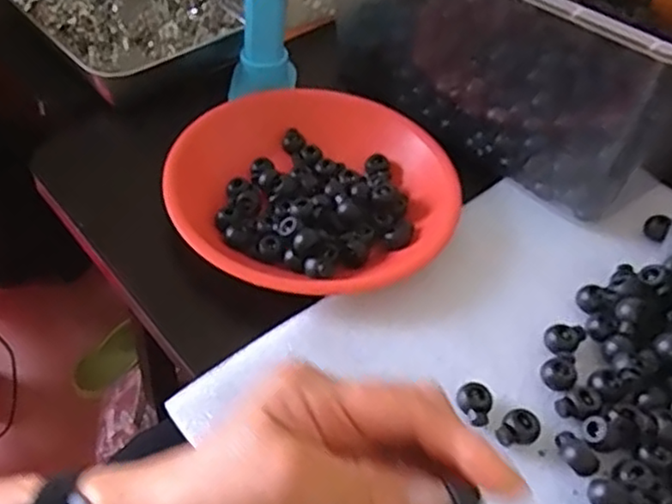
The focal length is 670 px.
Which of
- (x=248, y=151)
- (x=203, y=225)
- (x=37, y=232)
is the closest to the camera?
(x=203, y=225)

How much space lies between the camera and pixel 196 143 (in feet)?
1.548

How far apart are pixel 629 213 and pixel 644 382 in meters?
0.147

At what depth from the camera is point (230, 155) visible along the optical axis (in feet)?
1.578

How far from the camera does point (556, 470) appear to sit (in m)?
0.362

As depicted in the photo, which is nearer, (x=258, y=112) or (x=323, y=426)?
(x=323, y=426)

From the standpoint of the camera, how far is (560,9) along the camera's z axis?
383 mm

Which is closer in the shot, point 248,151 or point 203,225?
point 203,225

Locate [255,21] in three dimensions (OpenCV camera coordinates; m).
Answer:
(-0.063, -0.178, 0.507)

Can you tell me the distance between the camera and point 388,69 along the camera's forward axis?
0.531m

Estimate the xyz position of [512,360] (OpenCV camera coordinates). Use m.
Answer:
(0.097, 0.060, 0.403)

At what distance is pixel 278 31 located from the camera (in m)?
0.517

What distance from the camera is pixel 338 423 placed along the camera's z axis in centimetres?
26.6

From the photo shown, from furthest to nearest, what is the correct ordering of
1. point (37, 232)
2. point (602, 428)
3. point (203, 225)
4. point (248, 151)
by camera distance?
point (37, 232), point (248, 151), point (203, 225), point (602, 428)

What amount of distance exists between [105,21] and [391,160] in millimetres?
310

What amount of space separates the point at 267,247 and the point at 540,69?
0.766 feet

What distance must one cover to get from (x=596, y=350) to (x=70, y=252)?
82.5cm

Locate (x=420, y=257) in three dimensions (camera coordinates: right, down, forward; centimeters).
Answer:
(5.0, 0.3, 43.1)

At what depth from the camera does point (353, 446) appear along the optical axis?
0.268 meters

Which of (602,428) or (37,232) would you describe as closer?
(602,428)

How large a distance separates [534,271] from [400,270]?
0.089m

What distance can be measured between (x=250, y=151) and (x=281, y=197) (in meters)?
0.056

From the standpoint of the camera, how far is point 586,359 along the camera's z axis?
0.405 m
